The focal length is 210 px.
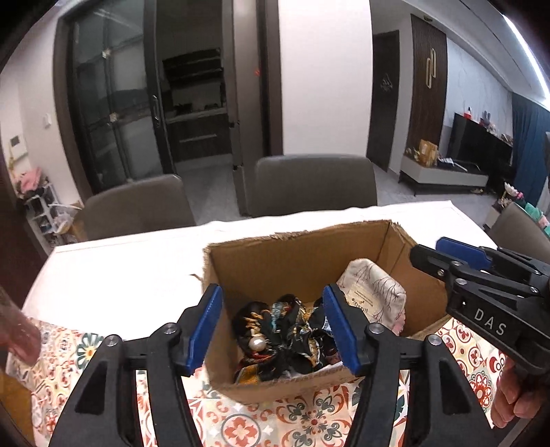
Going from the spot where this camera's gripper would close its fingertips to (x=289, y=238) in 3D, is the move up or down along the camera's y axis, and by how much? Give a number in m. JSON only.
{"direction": "up", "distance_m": 0.030}

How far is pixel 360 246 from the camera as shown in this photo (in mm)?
258

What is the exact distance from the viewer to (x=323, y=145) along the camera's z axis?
1237 mm

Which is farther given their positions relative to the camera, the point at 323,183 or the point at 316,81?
the point at 316,81

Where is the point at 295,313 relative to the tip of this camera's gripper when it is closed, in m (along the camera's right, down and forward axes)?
(0.023, 0.046, 0.073)

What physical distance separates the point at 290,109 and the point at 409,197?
5.925ft

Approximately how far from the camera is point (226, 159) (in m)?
2.99

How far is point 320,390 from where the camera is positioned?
0.704 ft

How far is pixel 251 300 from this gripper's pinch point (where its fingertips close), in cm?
16.5

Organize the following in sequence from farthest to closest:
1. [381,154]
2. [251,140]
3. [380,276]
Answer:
[381,154], [251,140], [380,276]

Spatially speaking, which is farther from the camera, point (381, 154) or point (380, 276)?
point (381, 154)

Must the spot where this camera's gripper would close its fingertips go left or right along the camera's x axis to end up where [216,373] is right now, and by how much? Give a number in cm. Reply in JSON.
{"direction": "left", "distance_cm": 4.0}

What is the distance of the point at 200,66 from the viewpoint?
2256 mm

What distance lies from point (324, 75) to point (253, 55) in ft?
1.54

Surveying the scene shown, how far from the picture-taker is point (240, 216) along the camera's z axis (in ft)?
6.01

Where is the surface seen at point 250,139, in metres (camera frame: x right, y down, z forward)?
(-0.156, -0.655, 1.361)

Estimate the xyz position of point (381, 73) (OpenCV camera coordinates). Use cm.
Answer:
(155.6, -229.8, 208.0)

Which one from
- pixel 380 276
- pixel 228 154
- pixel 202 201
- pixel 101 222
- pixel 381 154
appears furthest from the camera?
pixel 228 154

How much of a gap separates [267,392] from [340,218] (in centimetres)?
44.4

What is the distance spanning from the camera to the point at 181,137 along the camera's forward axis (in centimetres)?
274.8

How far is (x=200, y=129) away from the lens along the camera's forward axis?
273.6 cm

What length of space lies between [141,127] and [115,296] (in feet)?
4.02

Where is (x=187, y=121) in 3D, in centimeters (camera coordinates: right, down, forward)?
(-125.8, -165.6, 263.3)

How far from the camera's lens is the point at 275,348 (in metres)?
0.20

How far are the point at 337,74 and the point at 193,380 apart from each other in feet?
4.72

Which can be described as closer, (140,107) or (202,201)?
(140,107)

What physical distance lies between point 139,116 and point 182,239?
1140 mm
